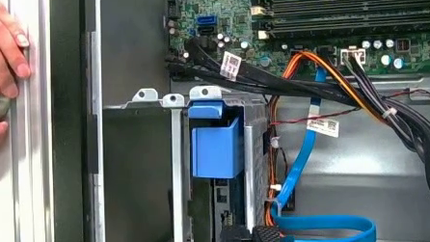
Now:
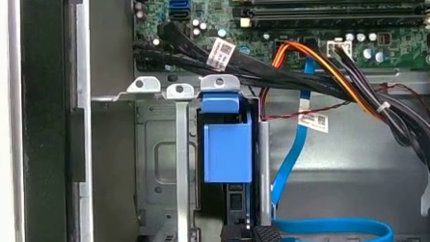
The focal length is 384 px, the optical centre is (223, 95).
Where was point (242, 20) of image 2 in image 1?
[260, 33]
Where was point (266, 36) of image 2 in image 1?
[284, 46]
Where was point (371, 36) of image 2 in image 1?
[388, 42]
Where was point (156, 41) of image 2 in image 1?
[186, 55]
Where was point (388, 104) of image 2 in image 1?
[394, 110]
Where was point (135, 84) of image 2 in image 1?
[138, 94]
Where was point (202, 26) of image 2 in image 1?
[226, 39]
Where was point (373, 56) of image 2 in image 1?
[392, 62]
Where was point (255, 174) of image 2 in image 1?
[242, 172]
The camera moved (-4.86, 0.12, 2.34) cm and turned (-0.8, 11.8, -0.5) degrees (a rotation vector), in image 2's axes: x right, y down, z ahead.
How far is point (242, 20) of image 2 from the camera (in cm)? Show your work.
Same point in image 1: (260, 33)
Lens distortion: small
Corrected for the turn = (260, 33) rotated by (0.8, -11.8, 0.5) degrees = (181, 27)
Shift in x = 181 - 242 = -61 px
Pixels from centre = 181 - 223 = -42 px
Depth = (focal length * move right - pixels from centre * move ahead) / shift = (384 * (-4.86) - (-42) * 2.34) / (-61) = (-1866.24 - (-98.28)) / (-61) = -1767.96 / (-61) = 29.0 cm
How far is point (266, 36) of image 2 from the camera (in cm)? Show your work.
Same point in image 1: (284, 46)
Lens distortion: small
Corrected for the turn = (284, 46) rotated by (0.8, -11.8, 0.5) degrees = (205, 41)
Shift in x = 205 - 266 = -61 px
Pixels from centre = 205 - 223 = -18 px
Depth = (focal length * move right - pixels from centre * move ahead) / shift = (384 * (-4.86) - (-18) * 2.34) / (-61) = (-1866.24 - (-42.12)) / (-61) = -1824.12 / (-61) = 29.9 cm
